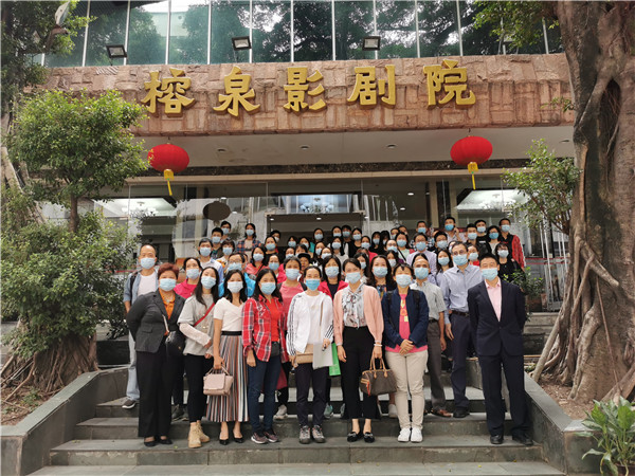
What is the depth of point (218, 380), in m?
4.375
